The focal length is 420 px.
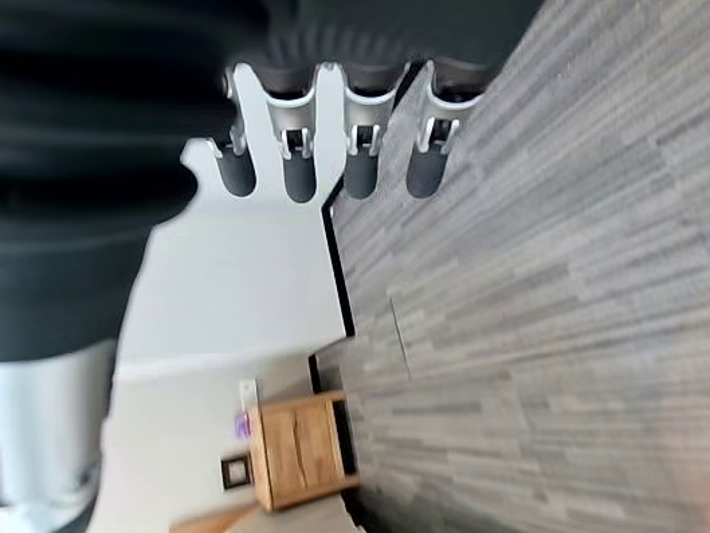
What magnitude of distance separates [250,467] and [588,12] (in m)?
1.89

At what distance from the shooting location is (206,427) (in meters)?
1.82

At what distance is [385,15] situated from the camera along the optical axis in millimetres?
81

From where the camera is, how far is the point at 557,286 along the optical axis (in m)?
0.86

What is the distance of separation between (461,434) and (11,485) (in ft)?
3.84

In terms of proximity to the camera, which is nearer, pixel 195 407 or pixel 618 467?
pixel 618 467

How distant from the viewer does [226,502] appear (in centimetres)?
175.8

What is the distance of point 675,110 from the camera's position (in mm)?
651

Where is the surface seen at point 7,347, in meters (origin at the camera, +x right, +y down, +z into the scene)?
(-0.067, 0.016, 0.076)

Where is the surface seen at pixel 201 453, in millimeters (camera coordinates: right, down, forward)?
(-663, 810, 1783)

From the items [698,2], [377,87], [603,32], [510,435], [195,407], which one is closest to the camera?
[377,87]

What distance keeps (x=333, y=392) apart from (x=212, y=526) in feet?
2.37

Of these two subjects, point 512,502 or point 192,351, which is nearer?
point 512,502

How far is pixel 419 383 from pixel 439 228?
0.47 meters

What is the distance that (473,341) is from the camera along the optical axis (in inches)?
42.33

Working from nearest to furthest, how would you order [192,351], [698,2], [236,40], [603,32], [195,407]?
[236,40]
[698,2]
[603,32]
[192,351]
[195,407]

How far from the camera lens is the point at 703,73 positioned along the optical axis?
616mm

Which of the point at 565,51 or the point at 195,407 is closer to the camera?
the point at 565,51

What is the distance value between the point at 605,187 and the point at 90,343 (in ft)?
2.72

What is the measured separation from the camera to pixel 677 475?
2.296 ft

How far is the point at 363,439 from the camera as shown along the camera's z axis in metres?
1.68

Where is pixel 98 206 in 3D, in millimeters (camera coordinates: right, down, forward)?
(-42, -10, 66)

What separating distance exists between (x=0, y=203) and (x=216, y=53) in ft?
0.13
